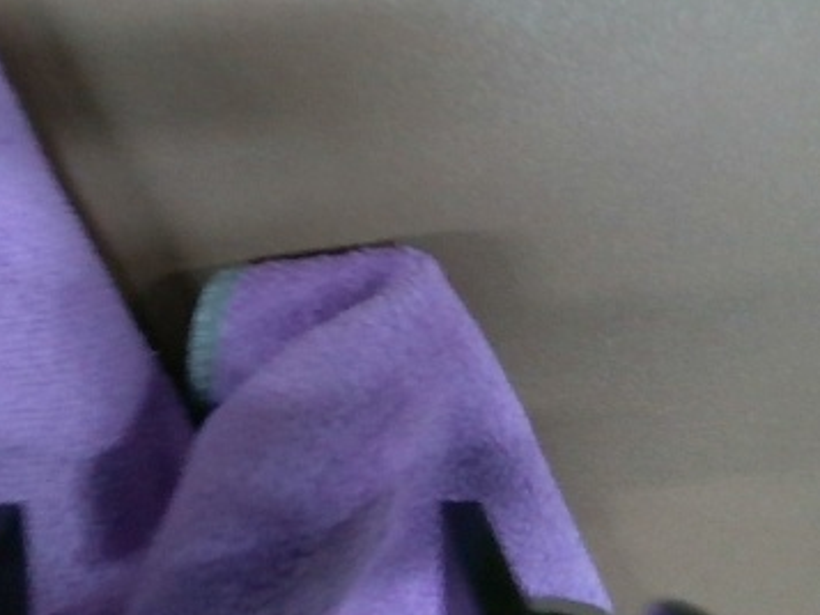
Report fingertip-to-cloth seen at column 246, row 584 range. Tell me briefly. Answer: Something like 0.9 in.
